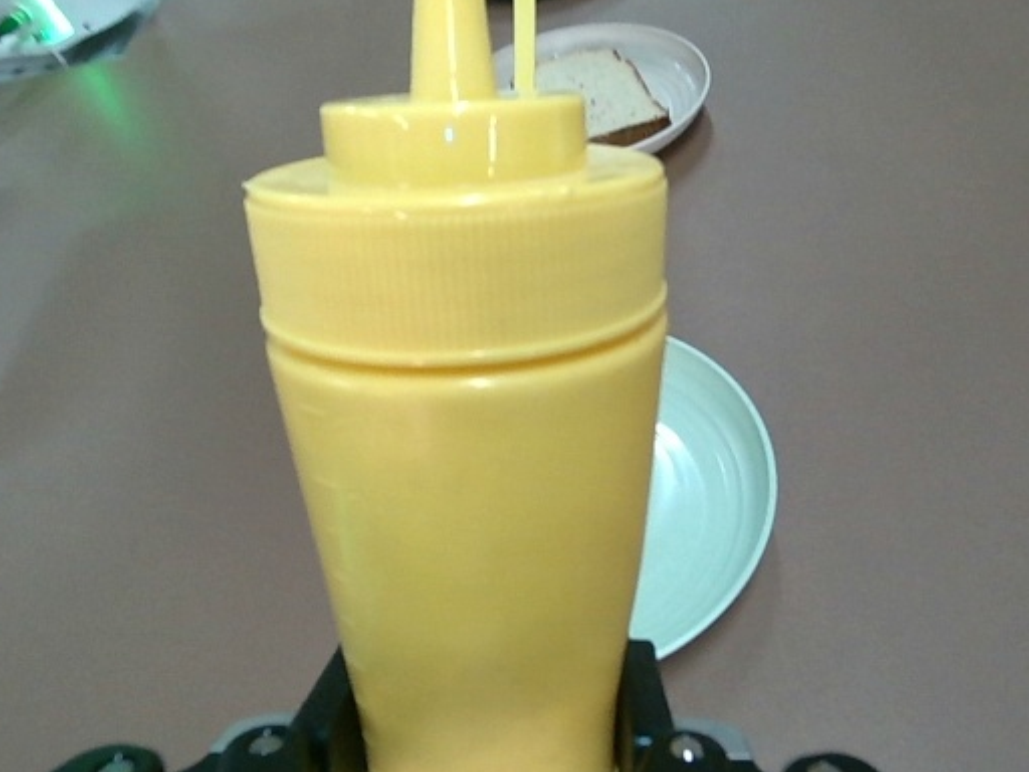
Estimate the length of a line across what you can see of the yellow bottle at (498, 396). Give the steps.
Actual size ≈ 5.0 cm
Opposite edges: (280, 396), (656, 396)
Size in pixels = 656 - 280 = 376 px
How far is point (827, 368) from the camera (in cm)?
40.9
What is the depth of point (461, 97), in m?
0.094
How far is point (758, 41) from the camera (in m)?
0.639
